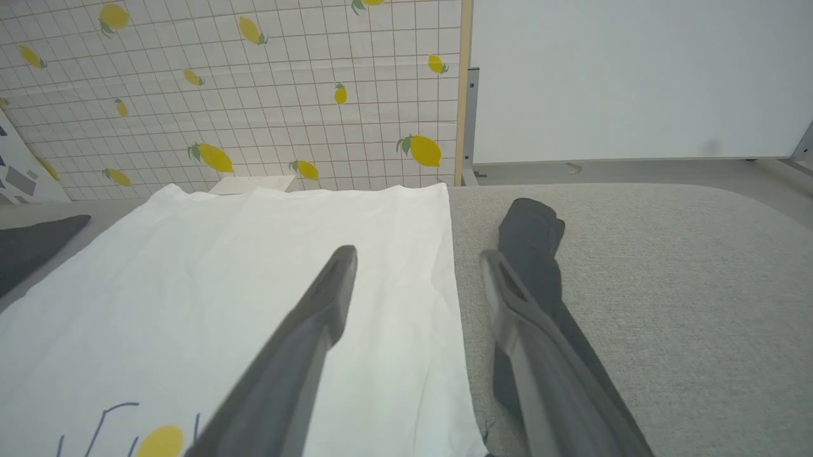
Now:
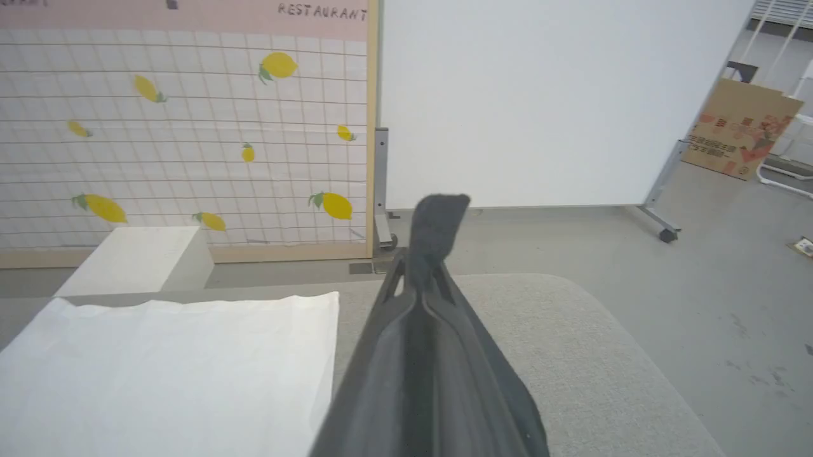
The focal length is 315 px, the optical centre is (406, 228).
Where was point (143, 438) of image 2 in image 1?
[251, 284]
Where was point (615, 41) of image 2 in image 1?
out of view
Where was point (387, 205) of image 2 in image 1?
[474, 160]
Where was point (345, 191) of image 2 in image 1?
[434, 133]
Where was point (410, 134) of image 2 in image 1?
[504, 73]
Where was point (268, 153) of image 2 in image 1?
[359, 93]
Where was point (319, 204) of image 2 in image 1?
[407, 149]
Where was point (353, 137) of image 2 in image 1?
[444, 68]
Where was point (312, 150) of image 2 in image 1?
[402, 86]
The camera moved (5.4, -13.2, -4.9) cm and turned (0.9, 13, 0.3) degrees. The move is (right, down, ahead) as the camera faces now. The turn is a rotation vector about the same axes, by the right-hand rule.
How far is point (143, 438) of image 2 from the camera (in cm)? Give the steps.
In image 1: (251, 284)
Lens distortion: too large to triangulate
Depth ≈ 25.7 cm
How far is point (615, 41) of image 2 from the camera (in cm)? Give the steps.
In image 1: out of view, so can't triangulate
Depth ≈ 88.9 cm
